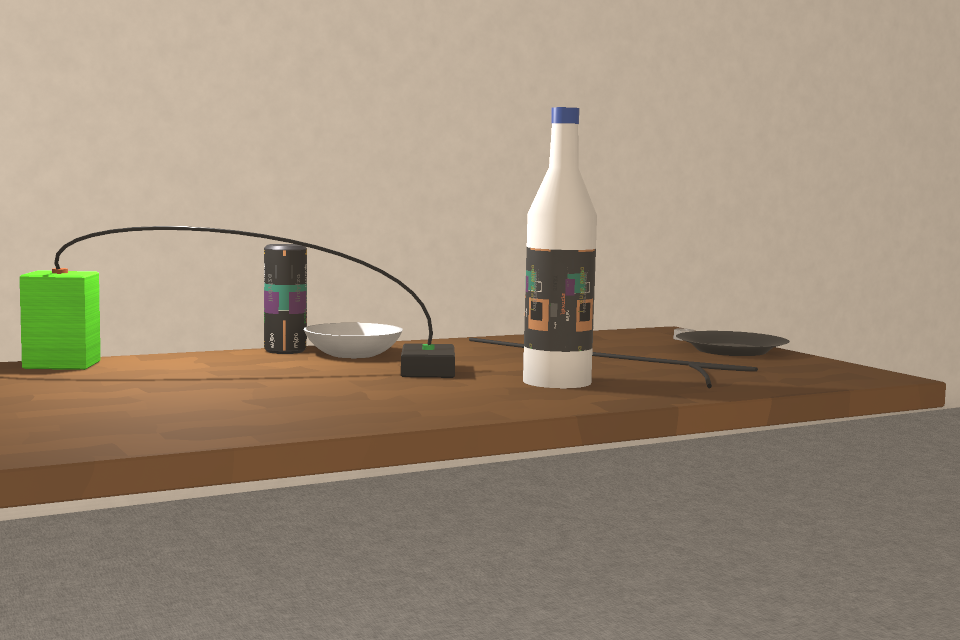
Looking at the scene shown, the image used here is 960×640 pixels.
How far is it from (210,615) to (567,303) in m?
1.784

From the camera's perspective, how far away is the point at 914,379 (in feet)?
4.559

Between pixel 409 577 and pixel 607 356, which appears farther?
pixel 409 577

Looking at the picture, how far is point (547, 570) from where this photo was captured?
3.106 metres

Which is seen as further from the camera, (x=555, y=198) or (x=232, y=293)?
(x=232, y=293)

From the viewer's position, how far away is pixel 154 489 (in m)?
0.952

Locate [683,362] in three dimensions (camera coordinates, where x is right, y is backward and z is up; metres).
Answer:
(0.250, -1.453, -0.052)

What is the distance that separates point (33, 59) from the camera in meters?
3.317

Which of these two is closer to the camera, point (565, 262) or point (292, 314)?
point (565, 262)

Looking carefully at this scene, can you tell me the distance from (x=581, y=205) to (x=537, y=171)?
9.637 feet

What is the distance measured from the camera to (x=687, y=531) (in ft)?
11.387

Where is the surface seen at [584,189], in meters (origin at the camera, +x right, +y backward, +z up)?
(0.113, -1.280, 0.141)

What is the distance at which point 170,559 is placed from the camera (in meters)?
3.125

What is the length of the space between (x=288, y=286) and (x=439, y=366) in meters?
0.249

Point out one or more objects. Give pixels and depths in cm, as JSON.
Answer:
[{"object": "bowl", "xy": [353, 343], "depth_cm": 142.0}, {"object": "bottle", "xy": [560, 267], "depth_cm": 126.6}]

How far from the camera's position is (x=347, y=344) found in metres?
1.420

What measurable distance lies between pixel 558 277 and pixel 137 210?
8.238 ft

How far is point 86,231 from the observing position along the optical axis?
3.444 metres
